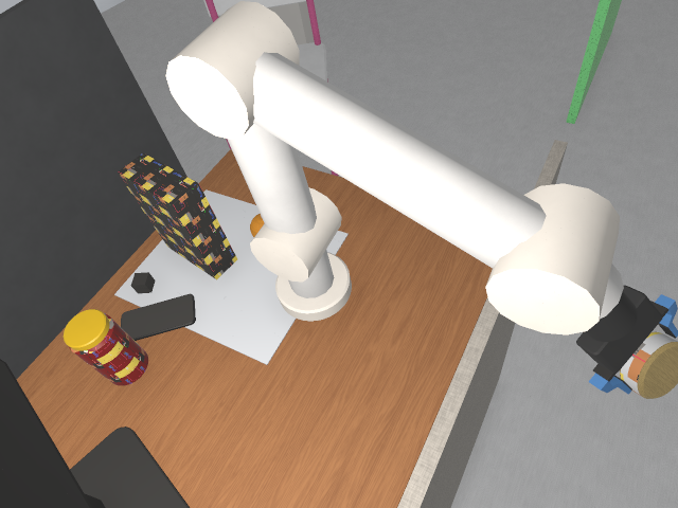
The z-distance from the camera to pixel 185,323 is 36.1 inches.
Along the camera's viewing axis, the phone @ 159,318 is 36.8 inches out.
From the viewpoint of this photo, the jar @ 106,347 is 30.5 inches away.
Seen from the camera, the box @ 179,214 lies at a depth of 32.6 inches.
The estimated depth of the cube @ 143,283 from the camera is 38.0 inches.
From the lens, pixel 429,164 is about 19.5 inches away.
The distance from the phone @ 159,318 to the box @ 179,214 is 9.1 inches.
